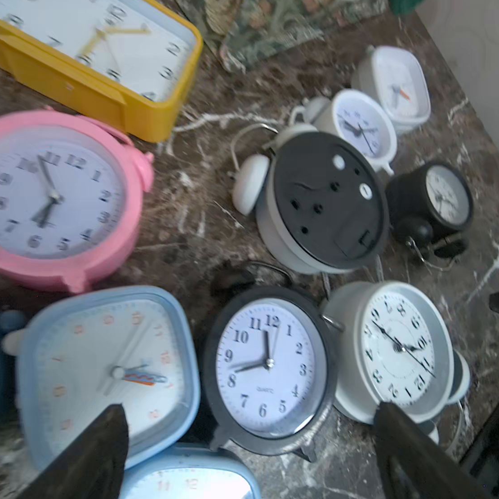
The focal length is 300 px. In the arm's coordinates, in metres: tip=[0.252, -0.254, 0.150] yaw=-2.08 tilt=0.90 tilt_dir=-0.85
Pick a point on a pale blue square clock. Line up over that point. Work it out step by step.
Pale blue square clock: pixel (107, 369)
Going straight down, the gripper lands at: (181, 395)
Offset right in the picture ~ -0.045 m
Offset up in the picture ~ 0.015 m
Picture right, in the arm's axes = (cos(yaw), sin(yaw)) = (cos(-2.08), sin(-2.08)) = (-0.487, -0.873)
Picture up, in the arm's axes = (-sin(yaw), cos(yaw)) = (0.873, -0.487)
Move = offset right * picture right + offset up * picture up = -0.045 * (-0.487, -0.873) + 0.015 * (0.873, -0.487) = (0.035, 0.032) m
Target = tip + move = (0.252, -0.254) + (0.035, 0.032) = (0.287, -0.222) m
Length of the move = sqrt(0.035**2 + 0.032**2) = 0.047 m
Lined up before the move (within 0.02 m)? 0.047 >= 0.02, so no
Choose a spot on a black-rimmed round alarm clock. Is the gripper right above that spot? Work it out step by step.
Black-rimmed round alarm clock: pixel (265, 369)
Going straight down, the gripper lands at: (181, 395)
Offset right in the picture ~ 0.062 m
Offset up in the picture ~ 0.015 m
Picture right, in the arm's axes = (cos(yaw), sin(yaw)) = (cos(-2.08), sin(-2.08)) = (-0.487, -0.873)
Picture up, in the arm's axes = (-sin(yaw), cos(yaw)) = (0.873, -0.487)
Move = offset right * picture right + offset up * picture up = 0.062 * (-0.487, -0.873) + 0.015 * (0.873, -0.487) = (-0.017, -0.061) m
Target = tip + move = (0.252, -0.254) + (-0.017, -0.061) = (0.235, -0.315) m
Length of the move = sqrt((-0.017)**2 + (-0.061)**2) = 0.063 m
Lined up (within 0.02 m)? 0.063 >= 0.02, so no
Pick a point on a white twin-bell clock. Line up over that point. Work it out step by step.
White twin-bell clock: pixel (391, 349)
Going straight down, the gripper lands at: (181, 395)
Offset right in the picture ~ 0.173 m
Offset up in the picture ~ 0.029 m
Picture right, in the arm's axes = (cos(yaw), sin(yaw)) = (cos(-2.08), sin(-2.08)) = (-0.487, -0.873)
Picture up, in the arm's axes = (-sin(yaw), cos(yaw)) = (0.873, -0.487)
Move = offset right * picture right + offset up * picture up = 0.173 * (-0.487, -0.873) + 0.029 * (0.873, -0.487) = (-0.059, -0.165) m
Target = tip + move = (0.252, -0.254) + (-0.059, -0.165) = (0.193, -0.419) m
Length of the move = sqrt((-0.059)**2 + (-0.165)**2) = 0.175 m
Lined up before the move (within 0.02 m)? 0.175 >= 0.02, so no
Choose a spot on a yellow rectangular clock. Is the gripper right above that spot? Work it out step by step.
Yellow rectangular clock: pixel (84, 42)
Going straight down, the gripper lands at: (181, 395)
Offset right in the picture ~ -0.094 m
Offset up in the picture ~ 0.235 m
Picture right, in the arm's axes = (cos(yaw), sin(yaw)) = (cos(-2.08), sin(-2.08)) = (-0.487, -0.873)
Picture up, in the arm's axes = (-sin(yaw), cos(yaw)) = (0.873, -0.487)
Move = offset right * picture right + offset up * picture up = -0.094 * (-0.487, -0.873) + 0.235 * (0.873, -0.487) = (0.251, -0.032) m
Target = tip + move = (0.252, -0.254) + (0.251, -0.032) = (0.503, -0.286) m
Length of the move = sqrt(0.251**2 + (-0.032)**2) = 0.253 m
Lined up (within 0.02 m)? 0.253 >= 0.02, so no
